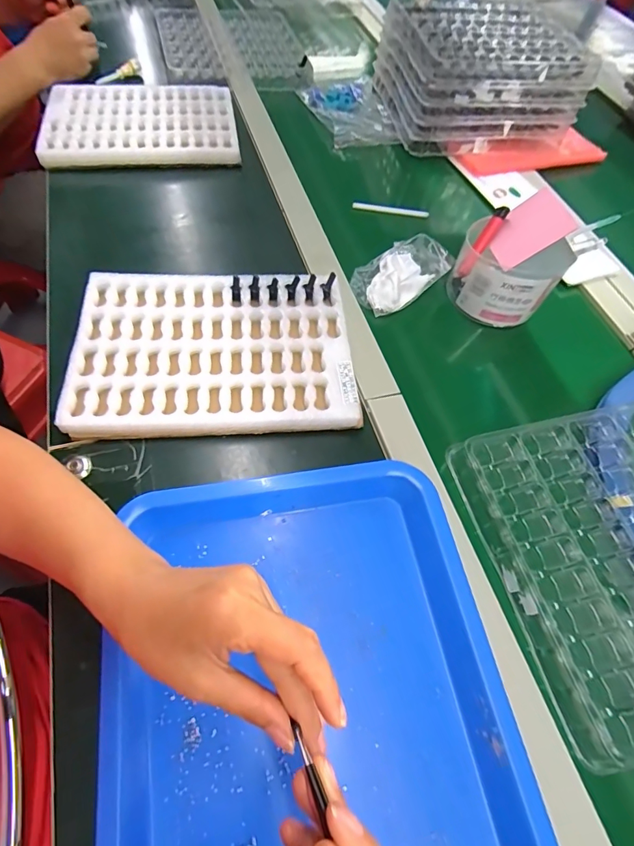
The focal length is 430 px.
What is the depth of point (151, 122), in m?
0.644
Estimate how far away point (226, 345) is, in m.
0.433
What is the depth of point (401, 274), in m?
0.513
